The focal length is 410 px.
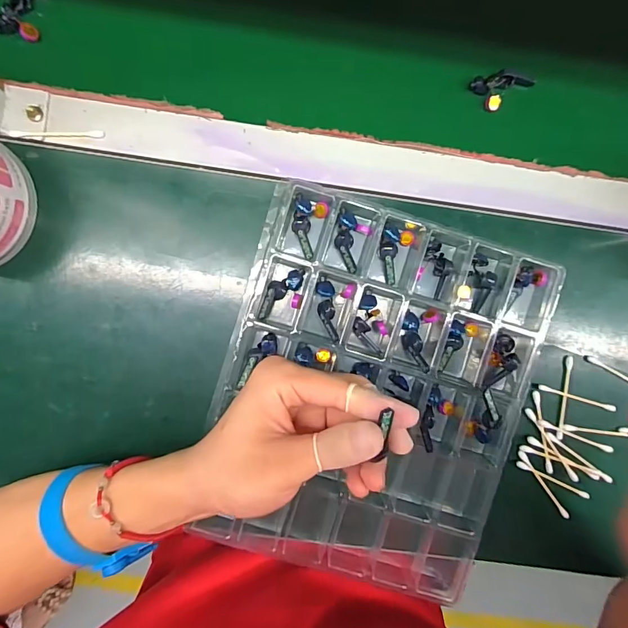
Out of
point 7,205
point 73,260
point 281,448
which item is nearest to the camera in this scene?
point 281,448

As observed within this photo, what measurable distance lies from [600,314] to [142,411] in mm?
391

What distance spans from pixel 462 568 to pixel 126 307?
1.130 ft

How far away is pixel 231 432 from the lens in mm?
229

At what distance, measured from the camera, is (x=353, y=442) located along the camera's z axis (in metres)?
0.213

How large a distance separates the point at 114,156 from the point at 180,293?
0.397 feet

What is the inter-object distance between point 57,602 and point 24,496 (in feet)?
3.189

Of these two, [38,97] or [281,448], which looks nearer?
[281,448]

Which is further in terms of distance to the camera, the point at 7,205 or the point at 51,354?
the point at 51,354

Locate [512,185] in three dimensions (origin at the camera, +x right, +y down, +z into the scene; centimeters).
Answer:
(17.1, -11.0, 34.9)

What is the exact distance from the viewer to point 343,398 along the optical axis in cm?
22.8

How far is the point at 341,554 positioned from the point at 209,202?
1.001 ft

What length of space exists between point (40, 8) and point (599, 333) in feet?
1.788

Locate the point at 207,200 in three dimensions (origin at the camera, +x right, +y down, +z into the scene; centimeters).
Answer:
(-8.7, -9.2, 33.2)

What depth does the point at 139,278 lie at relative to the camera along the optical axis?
13.02 inches

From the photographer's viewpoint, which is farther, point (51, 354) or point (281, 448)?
point (51, 354)

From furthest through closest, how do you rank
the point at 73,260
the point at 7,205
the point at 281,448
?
the point at 73,260 > the point at 7,205 > the point at 281,448

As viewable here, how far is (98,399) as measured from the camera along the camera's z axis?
33.0 centimetres

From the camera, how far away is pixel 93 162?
12.82 inches

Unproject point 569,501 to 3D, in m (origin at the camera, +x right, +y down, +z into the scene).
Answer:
(0.214, 0.157, 0.341)

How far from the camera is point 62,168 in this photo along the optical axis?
1.064 ft

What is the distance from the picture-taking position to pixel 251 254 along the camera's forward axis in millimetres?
332

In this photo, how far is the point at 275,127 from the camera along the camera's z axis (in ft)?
1.102
